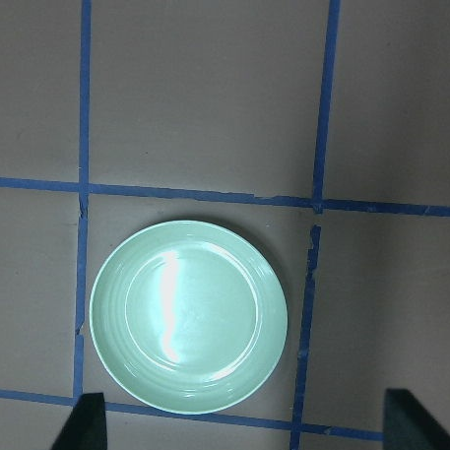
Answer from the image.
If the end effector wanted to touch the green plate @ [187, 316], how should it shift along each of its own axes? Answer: Left 3.4 centimeters / down 6.3 centimeters / forward 32.3 centimeters
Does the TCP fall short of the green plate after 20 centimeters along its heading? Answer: Yes
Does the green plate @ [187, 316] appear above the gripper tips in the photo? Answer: Yes
